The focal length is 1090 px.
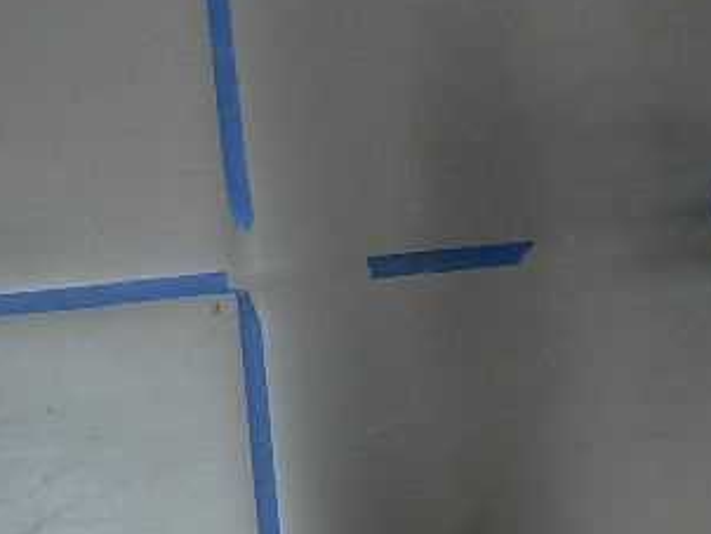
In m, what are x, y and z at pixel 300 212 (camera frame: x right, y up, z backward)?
(-0.025, 0.024, -0.492)

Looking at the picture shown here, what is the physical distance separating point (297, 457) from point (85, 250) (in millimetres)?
135

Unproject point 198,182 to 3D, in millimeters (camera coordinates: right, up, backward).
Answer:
(-70, 38, -490)

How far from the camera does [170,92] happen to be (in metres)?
0.489

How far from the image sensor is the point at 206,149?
49.0 centimetres

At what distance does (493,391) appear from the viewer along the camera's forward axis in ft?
1.634

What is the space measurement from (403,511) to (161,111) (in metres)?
0.212

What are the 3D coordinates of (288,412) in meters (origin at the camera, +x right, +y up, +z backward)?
(-0.031, -0.067, -0.493)

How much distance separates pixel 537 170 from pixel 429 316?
80 mm

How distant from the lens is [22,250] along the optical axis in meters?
0.486

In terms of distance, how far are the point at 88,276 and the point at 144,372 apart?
51mm

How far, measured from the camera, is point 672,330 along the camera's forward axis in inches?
19.76

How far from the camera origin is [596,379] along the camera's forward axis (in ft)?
1.642

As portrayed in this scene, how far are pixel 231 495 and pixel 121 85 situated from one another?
7.53 inches

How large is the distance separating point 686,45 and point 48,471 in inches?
13.46

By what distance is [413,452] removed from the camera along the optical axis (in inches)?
19.54

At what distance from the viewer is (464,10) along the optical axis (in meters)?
0.496

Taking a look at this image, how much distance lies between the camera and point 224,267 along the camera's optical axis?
0.491m
